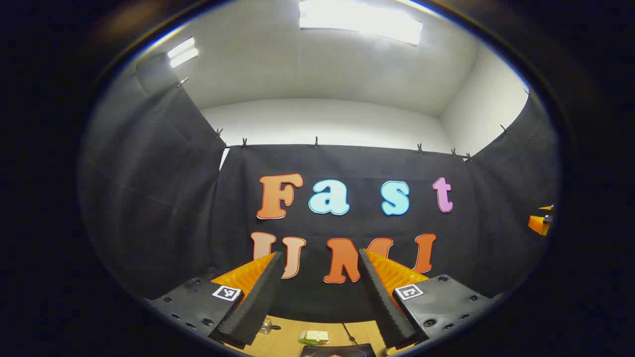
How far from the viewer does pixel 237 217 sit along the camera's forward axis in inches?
32.83

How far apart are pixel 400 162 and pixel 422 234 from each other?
497 mm

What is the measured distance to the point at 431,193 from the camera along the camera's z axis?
757 mm

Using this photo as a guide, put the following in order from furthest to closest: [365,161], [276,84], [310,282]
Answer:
1. [276,84]
2. [365,161]
3. [310,282]

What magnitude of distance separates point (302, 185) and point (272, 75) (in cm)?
194.3

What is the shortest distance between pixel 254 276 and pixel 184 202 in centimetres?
84.6

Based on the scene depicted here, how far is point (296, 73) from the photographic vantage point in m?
1.69

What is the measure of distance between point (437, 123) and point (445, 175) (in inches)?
77.68

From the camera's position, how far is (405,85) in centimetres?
166.6

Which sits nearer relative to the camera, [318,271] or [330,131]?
[318,271]

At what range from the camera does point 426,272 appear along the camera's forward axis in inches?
22.24

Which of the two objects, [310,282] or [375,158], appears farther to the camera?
[375,158]

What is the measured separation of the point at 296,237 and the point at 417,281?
758 mm

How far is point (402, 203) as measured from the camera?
0.76 metres

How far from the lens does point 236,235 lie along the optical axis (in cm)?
78.8

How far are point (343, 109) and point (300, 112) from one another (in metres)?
0.59

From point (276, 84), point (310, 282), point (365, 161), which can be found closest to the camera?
point (310, 282)

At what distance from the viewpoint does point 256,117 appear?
1.97 meters

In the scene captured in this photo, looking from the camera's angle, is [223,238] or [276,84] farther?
[276,84]

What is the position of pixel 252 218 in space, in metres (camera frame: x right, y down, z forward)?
(-0.367, 0.253, 0.828)

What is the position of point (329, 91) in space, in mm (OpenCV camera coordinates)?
(180, -1478, 2024)

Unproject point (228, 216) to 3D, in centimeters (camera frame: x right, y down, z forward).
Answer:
(-53.3, 25.6, 82.5)

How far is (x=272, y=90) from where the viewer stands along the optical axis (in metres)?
1.97
